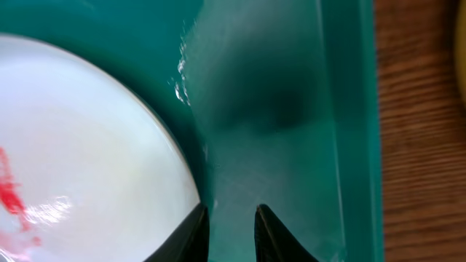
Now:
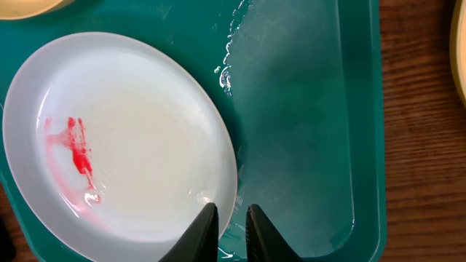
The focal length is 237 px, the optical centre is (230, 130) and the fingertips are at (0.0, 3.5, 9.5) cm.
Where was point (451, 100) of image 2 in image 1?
[454, 108]
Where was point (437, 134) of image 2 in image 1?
[440, 148]
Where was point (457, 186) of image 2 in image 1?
[462, 206]
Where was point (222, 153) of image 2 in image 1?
[184, 182]
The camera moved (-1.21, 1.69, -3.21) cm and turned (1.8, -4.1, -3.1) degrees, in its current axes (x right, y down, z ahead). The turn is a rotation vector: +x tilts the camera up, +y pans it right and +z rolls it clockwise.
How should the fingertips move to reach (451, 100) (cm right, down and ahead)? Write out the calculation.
Same point in image 1: (454, 108)
Lens distortion: small
Without the rotation = (454, 108) rotated by (-1.8, 4.1, 3.1) degrees = (489, 128)
Shift in x = 489 - 451 = 38 px
Pixels from centre = 489 - 230 = 259 px
Depth = (focal length * move right - pixels from centre * move ahead) / shift = (237 * (-1.21) - 259 * (-3.21)) / 38 = (-286.77 - (-831.39)) / 38 = 544.62 / 38 = 14.3 cm
Right of the camera ≈ 13.5 cm
Down from the camera ≈ -1.8 cm
Offset = (right, down, depth) - fingertips = (13.5, -1.8, 14.3) - (0.0, 3.5, 9.5) = (13.5, -5.3, 4.8) cm
Between the fingers? no
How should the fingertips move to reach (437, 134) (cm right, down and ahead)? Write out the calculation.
Same point in image 1: (440, 148)
Lens distortion: small
Without the rotation = (440, 148) rotated by (-1.8, 4.1, 3.1) degrees = (472, 170)
Shift in y = 170 - 134 = 36 px
Pixels from centre = 170 - 130 = 40 px
Depth = (focal length * move down - pixels from centre * move ahead) / shift = (237 * 1.69 - 40 * (-3.21)) / 36 = (400.53 - (-128.4)) / 36 = 528.93 / 36 = 14.7 cm
Right of the camera ≈ 13.0 cm
Down from the camera ≈ 0.3 cm
Offset = (right, down, depth) - fingertips = (13.0, 0.3, 14.7) - (0.0, 3.5, 9.5) = (13.0, -3.2, 5.2) cm
Between the fingers? no
